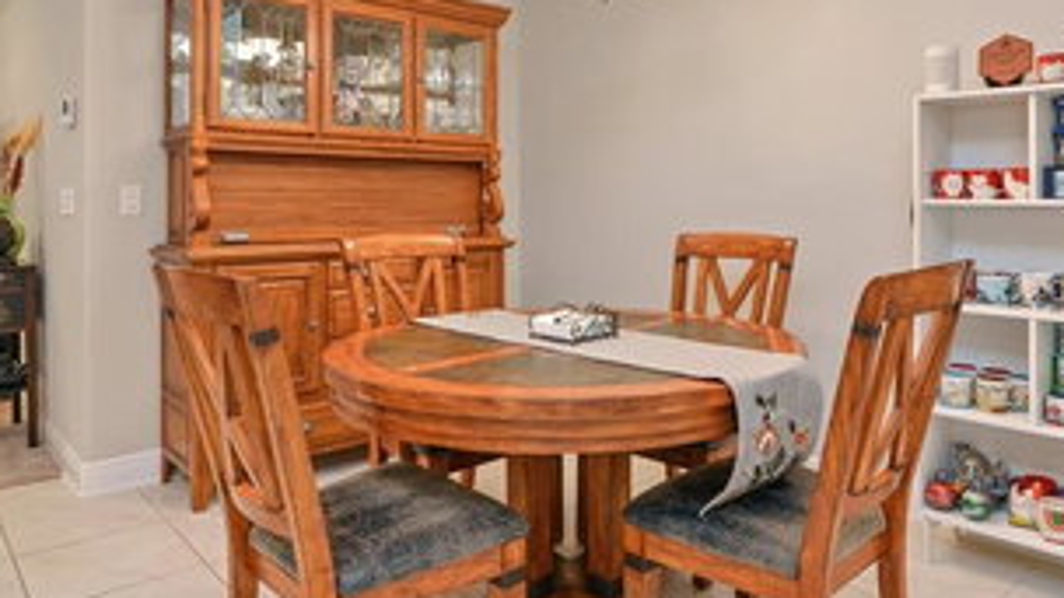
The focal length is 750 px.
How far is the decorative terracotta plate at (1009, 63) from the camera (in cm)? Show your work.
Opposite edges: (977, 60), (1034, 60)
Real size ≈ 17.8 cm
Apparent size = 1034 − 977 = 57 px
Depth = focal length × real size ÷ apparent size = 750 × 17.8 ÷ 57 = 234.2 cm
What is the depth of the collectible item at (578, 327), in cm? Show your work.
Opposite edges: (527, 324), (618, 324)
Real size ≈ 26.6 cm
Apparent size = 618 − 527 = 91 px
Depth = focal length × real size ÷ apparent size = 750 × 26.6 ÷ 91 = 219.2 cm
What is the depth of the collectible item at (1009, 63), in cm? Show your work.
Opposite edges: (977, 60), (1034, 60)
Real size ≈ 17.8 cm
Apparent size = 1034 − 977 = 57 px
Depth = focal length × real size ÷ apparent size = 750 × 17.8 ÷ 57 = 234.2 cm
